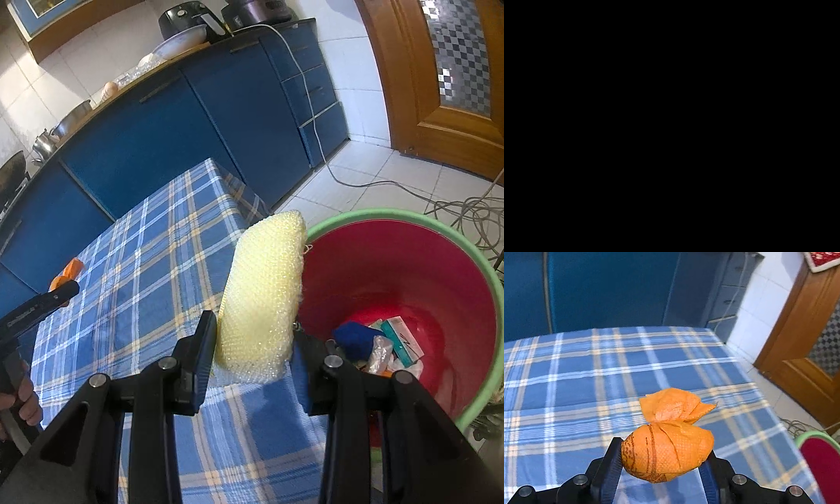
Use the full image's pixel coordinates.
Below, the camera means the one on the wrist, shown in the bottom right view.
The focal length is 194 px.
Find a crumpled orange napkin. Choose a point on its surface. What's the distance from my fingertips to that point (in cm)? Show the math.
Where the fingertips would meet: at (661, 442), depth: about 13.1 cm
Crumpled orange napkin: at (668, 454), depth: about 9.3 cm
Forward = object depth - fingertip depth = 9.3 - 13.1 = -3.8 cm
Right of the fingertips: about 0.4 cm
Down from the fingertips: about -0.4 cm
Distance = sqrt(forward^2 + right^2 + down^2) = sqrt((-3.8)^2 + 0.4^2 + (-0.4)^2) = 3.8 cm
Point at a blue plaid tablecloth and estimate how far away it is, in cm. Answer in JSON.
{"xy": [541, 397], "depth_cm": 21.4}
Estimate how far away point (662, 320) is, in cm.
79.3
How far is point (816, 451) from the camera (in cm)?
30.4
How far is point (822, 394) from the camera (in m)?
0.984
